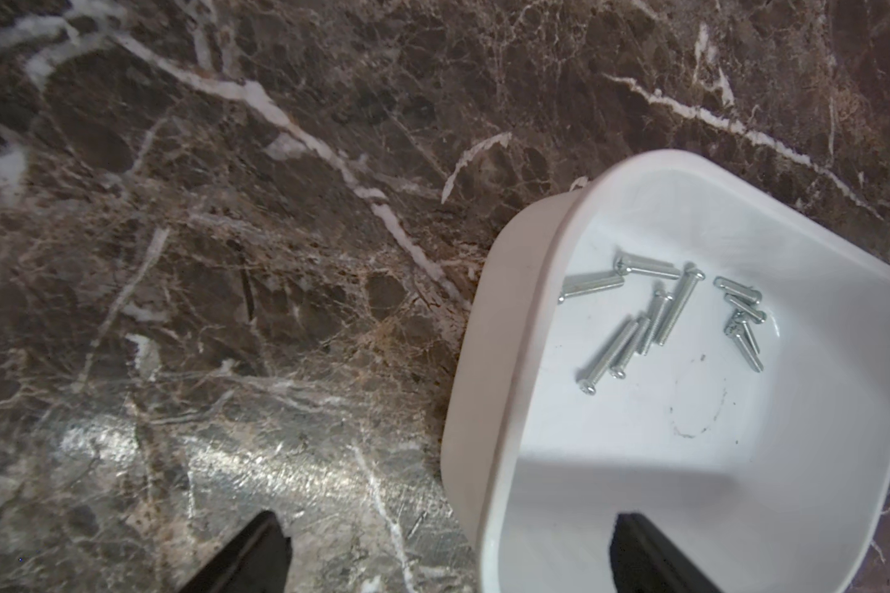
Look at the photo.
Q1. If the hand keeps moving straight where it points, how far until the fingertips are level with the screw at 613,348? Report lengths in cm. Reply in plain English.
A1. Around 11.4 cm forward.

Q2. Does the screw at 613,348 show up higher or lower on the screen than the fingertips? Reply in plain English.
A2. In the photo, the screw at 613,348 appears higher than the fingertips.

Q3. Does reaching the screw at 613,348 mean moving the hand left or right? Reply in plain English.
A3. Right, as far as I can tell.

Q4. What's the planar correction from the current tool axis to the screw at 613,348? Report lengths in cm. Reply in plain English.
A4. Move the gripper 8.2 cm right and 2.7 cm down.

